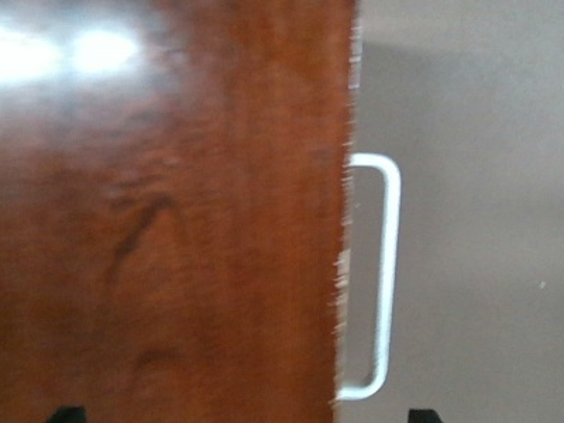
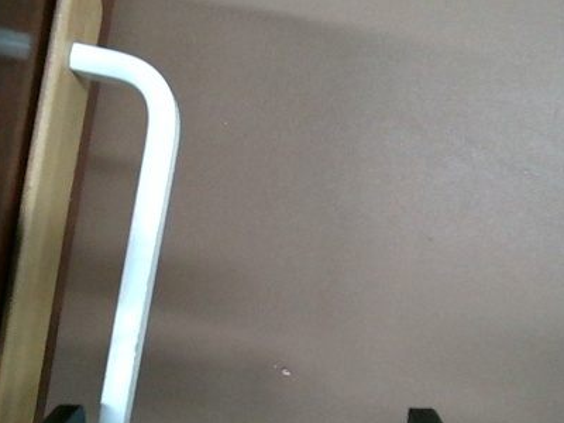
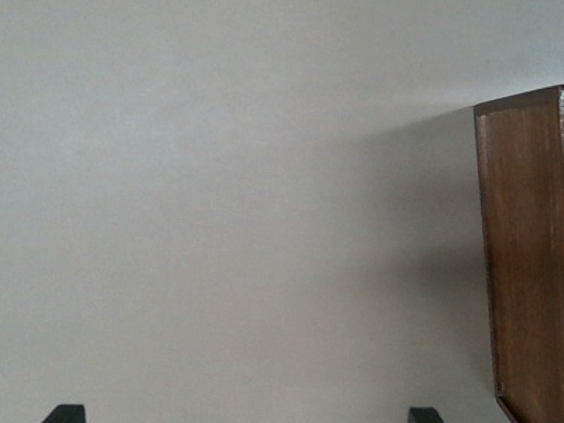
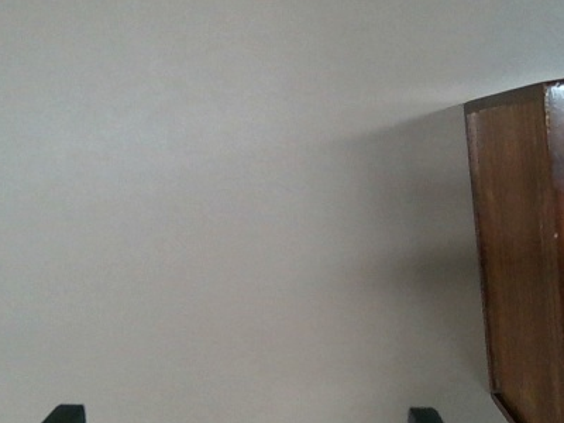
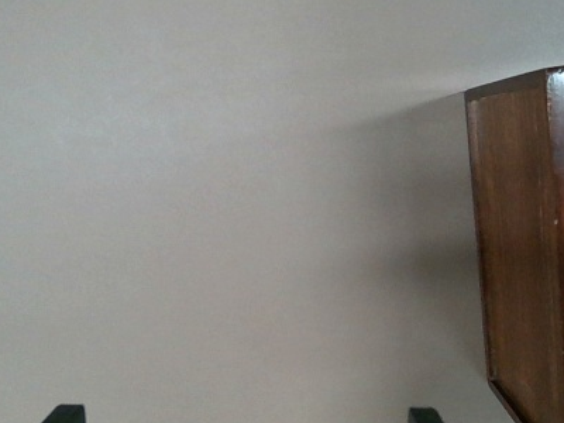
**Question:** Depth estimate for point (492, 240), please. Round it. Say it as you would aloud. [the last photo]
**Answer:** Fifty-seven centimetres.

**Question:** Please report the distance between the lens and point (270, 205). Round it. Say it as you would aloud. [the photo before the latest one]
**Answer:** Sixty-three centimetres.

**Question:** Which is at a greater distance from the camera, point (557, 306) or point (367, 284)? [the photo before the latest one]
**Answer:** Point (367, 284).

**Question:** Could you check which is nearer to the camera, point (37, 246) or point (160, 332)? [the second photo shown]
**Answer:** Point (37, 246).

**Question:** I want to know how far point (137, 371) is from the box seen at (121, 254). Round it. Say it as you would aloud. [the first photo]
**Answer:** Seven centimetres.

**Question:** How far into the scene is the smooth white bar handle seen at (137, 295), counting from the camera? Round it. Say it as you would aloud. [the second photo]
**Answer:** Fourteen centimetres.

